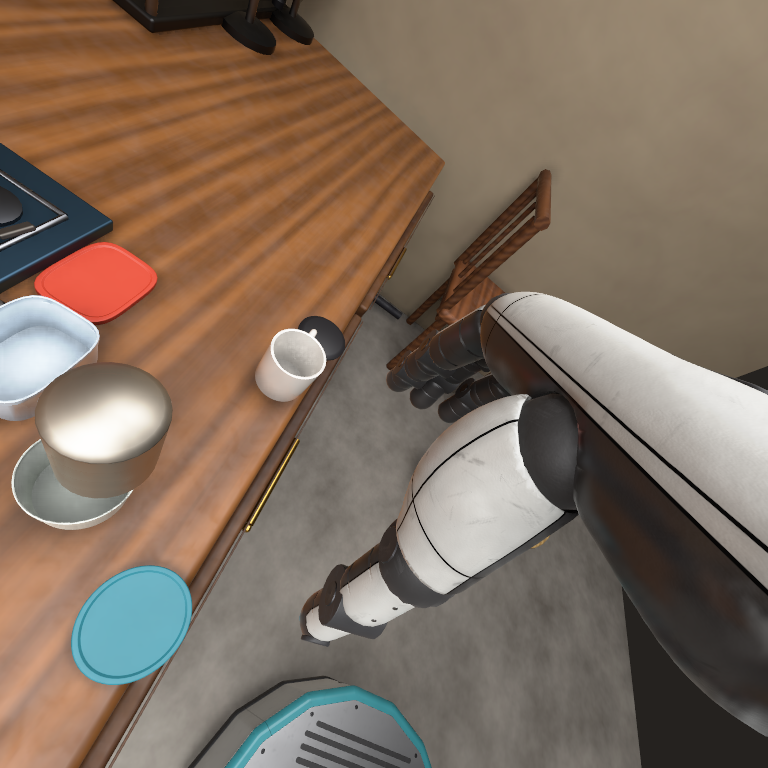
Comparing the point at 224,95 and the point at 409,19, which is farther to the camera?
the point at 409,19

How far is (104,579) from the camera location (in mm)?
394

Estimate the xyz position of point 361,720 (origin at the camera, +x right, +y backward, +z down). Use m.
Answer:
(-0.054, -0.899, 0.811)

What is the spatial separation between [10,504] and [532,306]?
52.2cm

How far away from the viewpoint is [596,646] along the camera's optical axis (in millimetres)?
1788

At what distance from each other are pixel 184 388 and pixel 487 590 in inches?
61.13

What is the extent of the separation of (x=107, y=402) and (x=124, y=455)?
0.044 m

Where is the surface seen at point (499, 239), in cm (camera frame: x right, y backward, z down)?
(44.7, -144.4, -56.0)

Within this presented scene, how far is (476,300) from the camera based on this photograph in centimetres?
165.3

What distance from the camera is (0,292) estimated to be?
453mm

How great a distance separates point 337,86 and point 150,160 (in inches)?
32.87

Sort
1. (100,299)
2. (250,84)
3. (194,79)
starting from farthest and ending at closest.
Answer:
(250,84) > (194,79) > (100,299)

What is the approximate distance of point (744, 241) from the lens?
1.404 metres

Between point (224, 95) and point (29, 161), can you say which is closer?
point (29, 161)

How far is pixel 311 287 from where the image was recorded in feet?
2.457

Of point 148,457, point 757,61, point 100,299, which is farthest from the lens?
point 757,61

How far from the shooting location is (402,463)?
1642 millimetres

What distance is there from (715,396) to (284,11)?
5.463ft

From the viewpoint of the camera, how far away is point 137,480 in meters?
0.366

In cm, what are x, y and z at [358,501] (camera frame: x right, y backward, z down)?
(-9.9, -144.4, 45.5)

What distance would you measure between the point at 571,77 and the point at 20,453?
1.701 m

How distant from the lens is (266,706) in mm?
892
